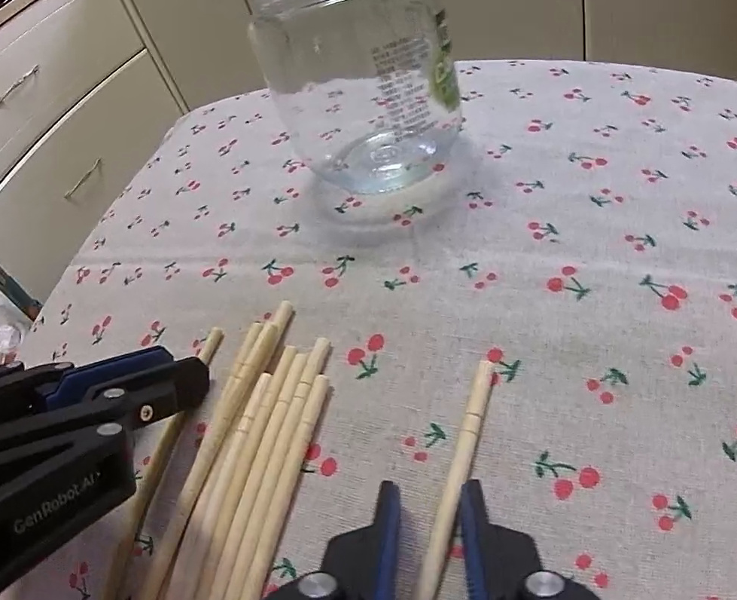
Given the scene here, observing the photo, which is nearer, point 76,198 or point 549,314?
point 549,314

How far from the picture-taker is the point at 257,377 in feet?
0.56

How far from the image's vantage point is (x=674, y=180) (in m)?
0.18

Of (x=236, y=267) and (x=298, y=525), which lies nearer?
(x=298, y=525)

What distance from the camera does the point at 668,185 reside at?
176 millimetres

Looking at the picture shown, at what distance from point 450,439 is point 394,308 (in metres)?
0.06

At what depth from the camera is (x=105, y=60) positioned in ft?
3.32

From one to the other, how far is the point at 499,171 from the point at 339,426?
0.461 feet

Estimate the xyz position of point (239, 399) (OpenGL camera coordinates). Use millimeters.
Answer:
(-48, -35, -163)

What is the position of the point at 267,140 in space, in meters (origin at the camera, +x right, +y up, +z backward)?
(-0.070, 0.109, -0.298)

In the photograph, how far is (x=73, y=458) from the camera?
0.278 feet

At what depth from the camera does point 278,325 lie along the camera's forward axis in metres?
0.18

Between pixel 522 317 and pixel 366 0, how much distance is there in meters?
0.13

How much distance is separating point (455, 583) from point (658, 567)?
57mm

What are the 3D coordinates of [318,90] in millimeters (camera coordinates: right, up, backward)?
(-23, 89, -182)

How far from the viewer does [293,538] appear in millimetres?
127

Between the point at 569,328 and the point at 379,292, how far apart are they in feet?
0.24

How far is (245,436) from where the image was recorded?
15.4cm

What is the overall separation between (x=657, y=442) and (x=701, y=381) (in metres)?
0.03

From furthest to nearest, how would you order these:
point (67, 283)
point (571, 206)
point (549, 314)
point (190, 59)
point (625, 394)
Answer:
1. point (190, 59)
2. point (67, 283)
3. point (571, 206)
4. point (549, 314)
5. point (625, 394)

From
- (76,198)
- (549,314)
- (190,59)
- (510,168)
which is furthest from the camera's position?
(190,59)

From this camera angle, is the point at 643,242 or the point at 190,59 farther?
the point at 190,59

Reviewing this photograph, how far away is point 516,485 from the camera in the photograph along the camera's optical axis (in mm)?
119
